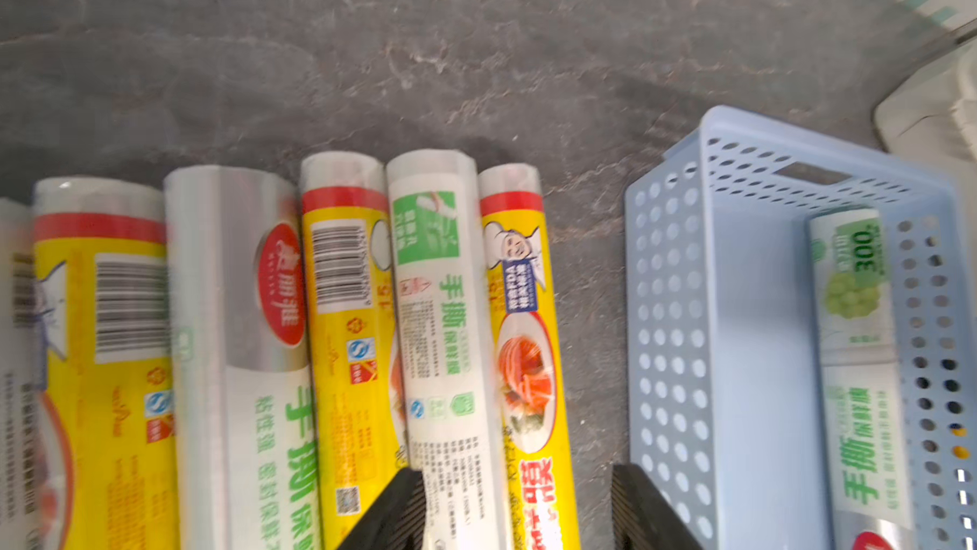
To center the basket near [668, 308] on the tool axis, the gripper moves 0.094 m to the right and 0.020 m down.
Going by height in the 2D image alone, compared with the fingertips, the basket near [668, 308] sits higher.
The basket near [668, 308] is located 0.158 m from the end effector's fingertips.
